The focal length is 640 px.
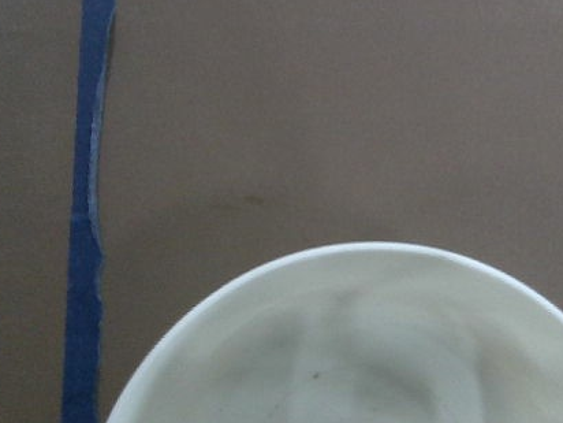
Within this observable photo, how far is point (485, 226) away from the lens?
0.182m

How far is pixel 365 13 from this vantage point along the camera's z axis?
0.191 meters

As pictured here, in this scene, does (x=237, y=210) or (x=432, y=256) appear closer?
(x=432, y=256)

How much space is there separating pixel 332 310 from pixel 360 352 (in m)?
0.015

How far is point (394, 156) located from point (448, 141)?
17 millimetres

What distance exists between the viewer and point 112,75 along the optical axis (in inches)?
7.54

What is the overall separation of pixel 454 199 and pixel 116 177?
0.099 m

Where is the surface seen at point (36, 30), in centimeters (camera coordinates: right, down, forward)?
(-7.3, -5.4, 19.4)

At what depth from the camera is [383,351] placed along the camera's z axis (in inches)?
6.64

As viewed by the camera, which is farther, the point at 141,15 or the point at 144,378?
the point at 141,15

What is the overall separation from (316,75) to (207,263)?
64mm

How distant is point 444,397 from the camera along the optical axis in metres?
0.168

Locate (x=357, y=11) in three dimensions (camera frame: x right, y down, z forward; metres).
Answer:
(0.023, -0.061, 0.191)

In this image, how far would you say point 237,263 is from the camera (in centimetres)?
18.4

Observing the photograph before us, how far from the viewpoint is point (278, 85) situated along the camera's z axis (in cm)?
18.9

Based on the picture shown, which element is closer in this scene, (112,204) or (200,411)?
(200,411)

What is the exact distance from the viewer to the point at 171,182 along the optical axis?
0.187 metres

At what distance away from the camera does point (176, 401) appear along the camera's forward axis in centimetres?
16.1

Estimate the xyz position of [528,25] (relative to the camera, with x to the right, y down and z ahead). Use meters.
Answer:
(0.076, -0.057, 0.189)

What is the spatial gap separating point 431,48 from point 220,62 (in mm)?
64
